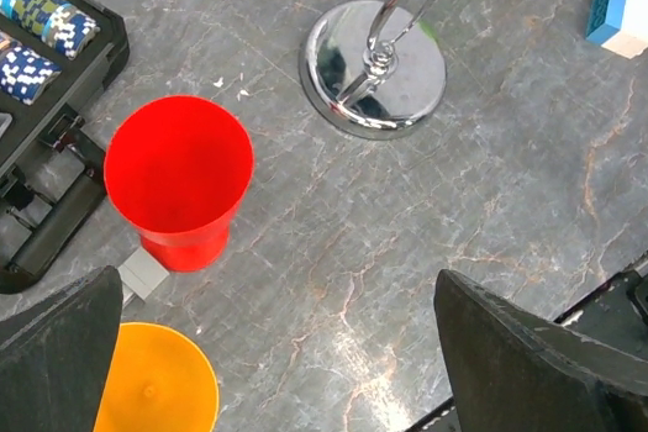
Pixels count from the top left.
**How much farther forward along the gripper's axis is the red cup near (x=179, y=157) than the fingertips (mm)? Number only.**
171

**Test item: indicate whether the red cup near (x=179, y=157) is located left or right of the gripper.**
left

